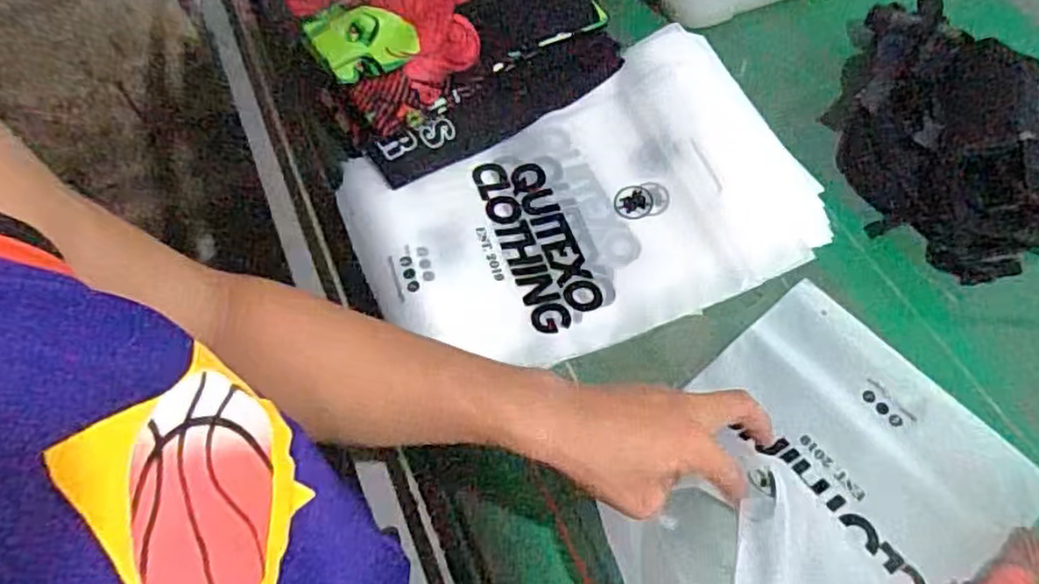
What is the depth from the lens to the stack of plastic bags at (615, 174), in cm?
64.3
